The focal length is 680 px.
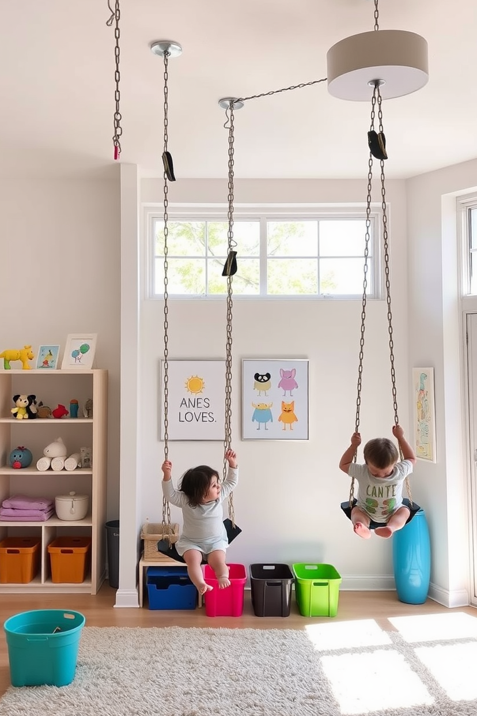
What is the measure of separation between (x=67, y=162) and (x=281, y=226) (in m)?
1.66

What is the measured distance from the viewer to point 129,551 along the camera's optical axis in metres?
4.65

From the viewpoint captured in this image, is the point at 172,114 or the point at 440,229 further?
the point at 440,229

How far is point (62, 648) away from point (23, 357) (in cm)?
214

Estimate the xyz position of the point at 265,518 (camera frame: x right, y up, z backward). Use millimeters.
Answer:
(196, -1178, -5031)

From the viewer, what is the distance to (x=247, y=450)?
16.5 feet

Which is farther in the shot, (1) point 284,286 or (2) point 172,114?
(1) point 284,286

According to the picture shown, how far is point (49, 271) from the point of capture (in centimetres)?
518

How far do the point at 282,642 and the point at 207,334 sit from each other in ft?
7.10

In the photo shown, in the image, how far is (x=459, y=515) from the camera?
4.75 metres

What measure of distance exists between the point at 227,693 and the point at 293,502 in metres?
1.86

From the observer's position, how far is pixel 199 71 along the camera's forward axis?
323 centimetres

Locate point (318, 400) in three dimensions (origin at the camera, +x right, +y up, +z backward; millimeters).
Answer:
(595, -317, -5068)

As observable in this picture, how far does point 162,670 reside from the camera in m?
3.59

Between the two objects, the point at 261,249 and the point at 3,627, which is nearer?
the point at 3,627

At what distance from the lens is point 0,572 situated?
478 cm

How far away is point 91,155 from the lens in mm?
4500

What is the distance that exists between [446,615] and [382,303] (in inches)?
86.6

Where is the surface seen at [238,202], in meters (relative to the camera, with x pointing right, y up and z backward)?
(0.00, 1.16, -5.06)

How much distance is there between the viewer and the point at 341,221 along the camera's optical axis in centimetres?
526

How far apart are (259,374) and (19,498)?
1.96 metres
